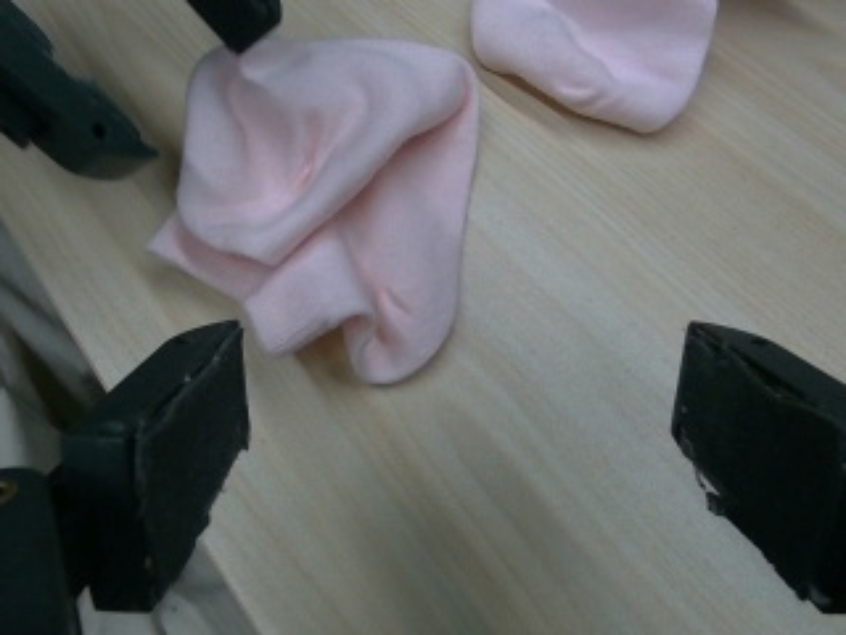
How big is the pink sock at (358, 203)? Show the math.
Actual size ≈ 7.6 cm
Edge pixels: (185, 161), (460, 229)
Size in the image = √((460 - 185)² + (229 - 161)²) = 283 px
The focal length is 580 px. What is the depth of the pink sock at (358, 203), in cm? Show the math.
Depth = focal length × actual size / size in the image = 580 × 7.6 / 283 = 15.6 cm
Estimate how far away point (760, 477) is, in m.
0.078
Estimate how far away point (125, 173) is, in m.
0.127
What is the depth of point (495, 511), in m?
0.135
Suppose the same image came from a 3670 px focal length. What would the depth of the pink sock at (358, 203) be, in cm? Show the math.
Depth = focal length × actual size / size in the image = 3670 × 7.6 / 283 = 98.6 cm
